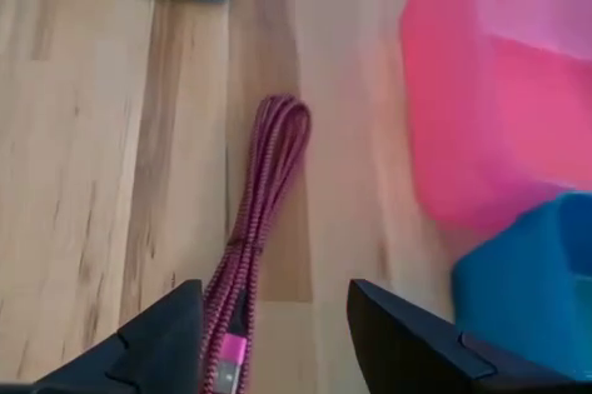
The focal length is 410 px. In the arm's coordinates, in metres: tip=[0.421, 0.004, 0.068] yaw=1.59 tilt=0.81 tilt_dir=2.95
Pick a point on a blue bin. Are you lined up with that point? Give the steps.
Blue bin: at (545, 282)
Spot straight below the gripper: (237, 334)
Error right in the picture: about 0.114 m
Error up in the picture: about 0.017 m
Picture right, in the arm's axes = (cos(yaw), sin(yaw)) = (cos(1.59), sin(1.59)) = (-0.019, 1.000)
Picture up, in the arm's axes = (-sin(yaw), cos(yaw)) = (-1.000, -0.019)
Move = error right * picture right + error up * picture up = 0.114 * (-0.019, 1.000) + 0.017 * (-1.000, -0.019) = (-0.019, 0.114) m
Target = tip + move = (0.421, 0.004) + (-0.019, 0.114) = (0.402, 0.118) m
Length of the move = sqrt((-0.019)^2 + 0.114^2) = 0.116 m
Lined up (within 0.02 m)? 0.116 >= 0.02, so no
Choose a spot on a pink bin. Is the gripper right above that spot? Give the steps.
Pink bin: at (520, 64)
Spot straight below the gripper: (237, 334)
Error right in the picture: about 0.217 m
Error up in the picture: about 0.207 m
Picture right, in the arm's axes = (cos(yaw), sin(yaw)) = (cos(1.59), sin(1.59)) = (-0.019, 1.000)
Picture up, in the arm's axes = (-sin(yaw), cos(yaw)) = (-1.000, -0.019)
Move = error right * picture right + error up * picture up = 0.217 * (-0.019, 1.000) + 0.207 * (-1.000, -0.019) = (-0.211, 0.213) m
Target = tip + move = (0.421, 0.004) + (-0.211, 0.213) = (0.210, 0.217) m
Length of the move = sqrt((-0.211)^2 + 0.213^2) = 0.300 m
Lined up (within 0.02 m)? 0.300 >= 0.02, so no
